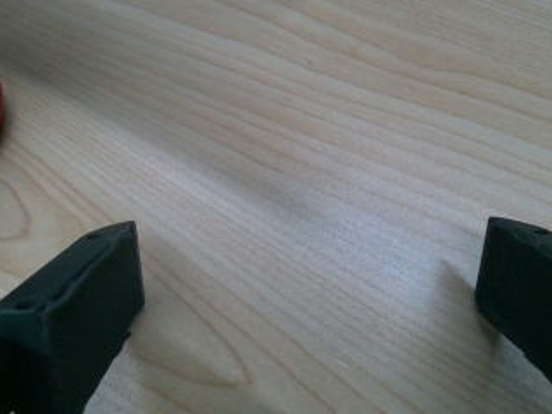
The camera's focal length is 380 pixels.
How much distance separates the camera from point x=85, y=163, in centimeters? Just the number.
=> 11.9
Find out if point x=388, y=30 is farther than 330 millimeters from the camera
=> No
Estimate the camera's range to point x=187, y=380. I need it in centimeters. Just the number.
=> 8.9
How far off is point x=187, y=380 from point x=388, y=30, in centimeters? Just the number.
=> 14.2
